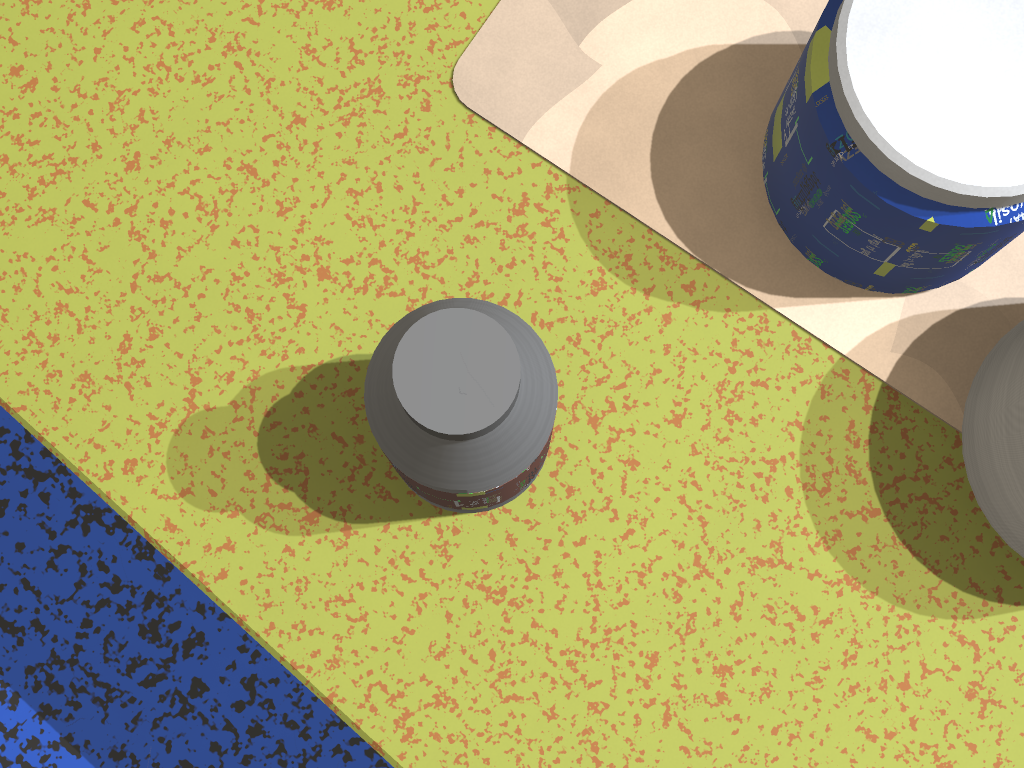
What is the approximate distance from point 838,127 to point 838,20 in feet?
0.090

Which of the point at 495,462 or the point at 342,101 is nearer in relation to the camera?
the point at 495,462

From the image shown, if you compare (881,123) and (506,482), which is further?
(506,482)

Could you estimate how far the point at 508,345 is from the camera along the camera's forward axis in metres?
0.404

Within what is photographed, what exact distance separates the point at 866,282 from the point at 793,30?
86 millimetres

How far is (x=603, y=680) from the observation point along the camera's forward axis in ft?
1.687

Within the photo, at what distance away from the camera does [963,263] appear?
1.596 feet

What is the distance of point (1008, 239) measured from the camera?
0.469m

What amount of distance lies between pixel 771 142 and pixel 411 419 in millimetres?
161

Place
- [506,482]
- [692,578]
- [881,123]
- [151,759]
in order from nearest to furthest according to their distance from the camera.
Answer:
[881,123], [506,482], [692,578], [151,759]

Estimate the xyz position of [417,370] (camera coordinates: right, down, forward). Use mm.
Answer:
(-22, -3, 404)

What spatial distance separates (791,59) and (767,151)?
0.040 meters

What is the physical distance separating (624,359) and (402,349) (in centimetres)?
13.7

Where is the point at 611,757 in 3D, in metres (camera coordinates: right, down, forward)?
(0.029, 0.110, 0.511)

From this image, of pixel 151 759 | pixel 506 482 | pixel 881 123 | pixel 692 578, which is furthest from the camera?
pixel 151 759

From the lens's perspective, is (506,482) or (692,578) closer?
(506,482)

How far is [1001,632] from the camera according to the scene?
0.516m

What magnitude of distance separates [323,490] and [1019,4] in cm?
24.1

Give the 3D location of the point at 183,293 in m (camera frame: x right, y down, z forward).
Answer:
(-0.101, -0.028, 0.531)

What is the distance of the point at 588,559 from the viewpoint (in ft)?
1.703

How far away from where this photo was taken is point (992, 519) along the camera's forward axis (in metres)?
0.514

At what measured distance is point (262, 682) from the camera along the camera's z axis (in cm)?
111.0

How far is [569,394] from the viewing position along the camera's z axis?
0.526 meters
